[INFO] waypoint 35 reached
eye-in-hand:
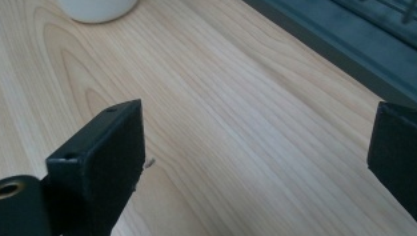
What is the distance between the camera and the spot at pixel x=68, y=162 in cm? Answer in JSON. {"value_cm": 6.3}
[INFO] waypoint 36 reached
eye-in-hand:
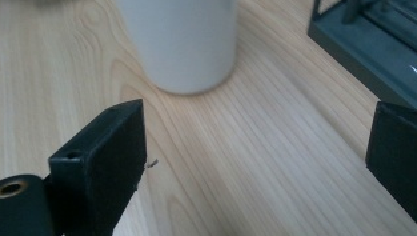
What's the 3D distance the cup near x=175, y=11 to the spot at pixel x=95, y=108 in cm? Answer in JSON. {"value_cm": 9.2}
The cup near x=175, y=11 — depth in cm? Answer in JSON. {"value_cm": 13.8}
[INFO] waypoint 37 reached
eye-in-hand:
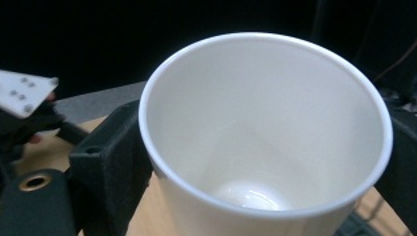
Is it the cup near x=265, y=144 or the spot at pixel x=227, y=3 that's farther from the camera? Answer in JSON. {"value": "spot at pixel x=227, y=3"}
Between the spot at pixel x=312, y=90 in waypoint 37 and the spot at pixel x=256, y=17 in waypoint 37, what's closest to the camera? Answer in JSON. {"value": "spot at pixel x=312, y=90 in waypoint 37"}
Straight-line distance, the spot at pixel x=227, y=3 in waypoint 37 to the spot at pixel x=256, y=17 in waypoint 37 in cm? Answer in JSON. {"value_cm": 18.3}
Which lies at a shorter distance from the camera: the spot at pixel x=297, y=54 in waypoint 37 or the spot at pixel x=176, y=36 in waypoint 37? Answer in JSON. {"value": "spot at pixel x=297, y=54 in waypoint 37"}
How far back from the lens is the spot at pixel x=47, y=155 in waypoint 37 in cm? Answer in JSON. {"value_cm": 37.3}
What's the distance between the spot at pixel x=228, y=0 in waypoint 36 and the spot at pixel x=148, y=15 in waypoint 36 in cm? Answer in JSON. {"value_cm": 4.2}
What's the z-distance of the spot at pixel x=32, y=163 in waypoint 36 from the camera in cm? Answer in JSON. {"value_cm": 17.5}
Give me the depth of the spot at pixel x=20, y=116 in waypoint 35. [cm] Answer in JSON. {"value_cm": 18.8}
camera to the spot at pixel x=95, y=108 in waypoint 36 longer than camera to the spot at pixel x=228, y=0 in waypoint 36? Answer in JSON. {"value": true}
